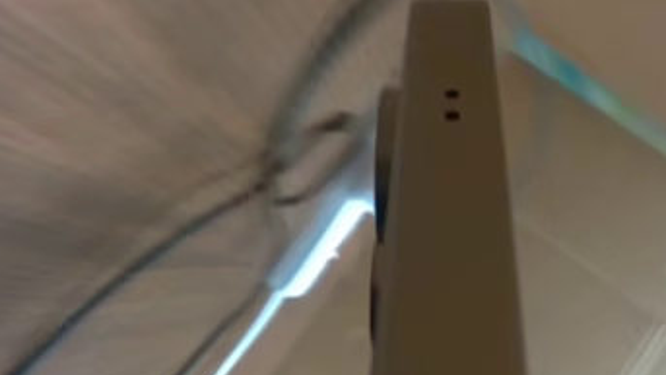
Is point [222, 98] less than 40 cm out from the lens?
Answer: Yes
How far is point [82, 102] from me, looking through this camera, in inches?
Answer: About 8.5 in
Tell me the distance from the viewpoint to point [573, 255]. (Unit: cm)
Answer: About 91.9 cm
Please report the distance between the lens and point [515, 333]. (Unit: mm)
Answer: About 75 mm
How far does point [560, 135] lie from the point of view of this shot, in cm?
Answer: About 95.1 cm
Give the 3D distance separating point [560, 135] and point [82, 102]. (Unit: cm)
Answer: About 85.5 cm
